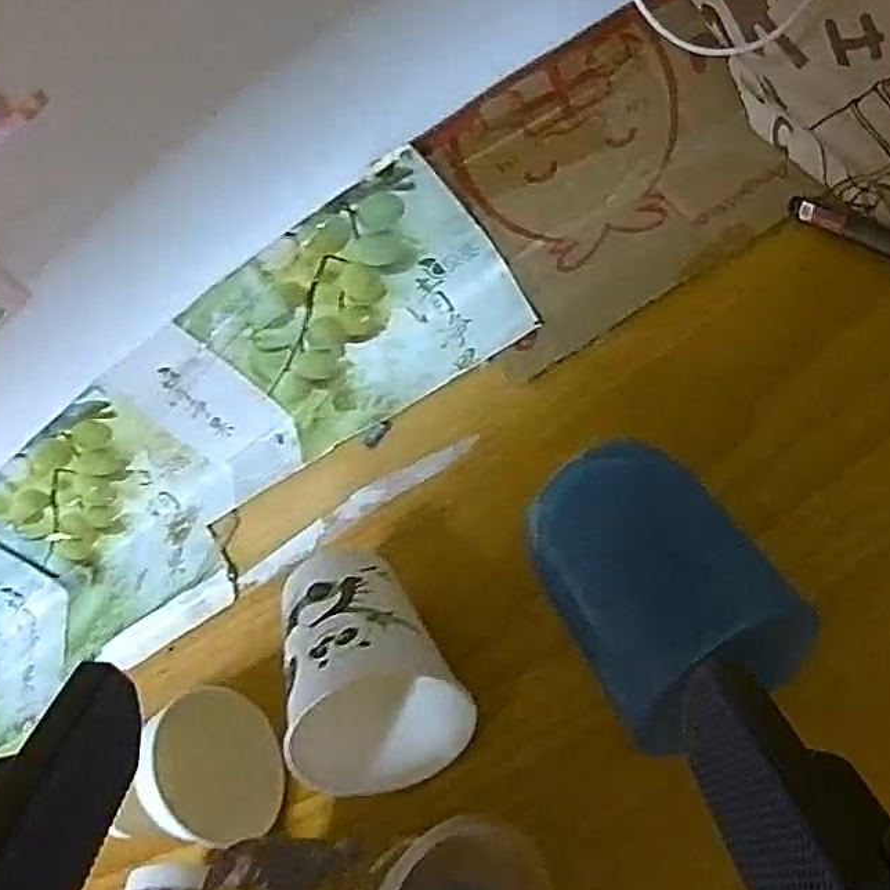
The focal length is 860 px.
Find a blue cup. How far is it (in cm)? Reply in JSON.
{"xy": [651, 579], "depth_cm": 25.6}
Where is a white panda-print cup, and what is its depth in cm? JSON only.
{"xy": [383, 717], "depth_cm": 31.3}
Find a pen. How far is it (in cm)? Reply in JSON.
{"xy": [835, 217], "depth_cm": 34.3}
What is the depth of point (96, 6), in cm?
32.0
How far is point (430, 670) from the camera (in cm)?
29.6
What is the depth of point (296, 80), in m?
0.37
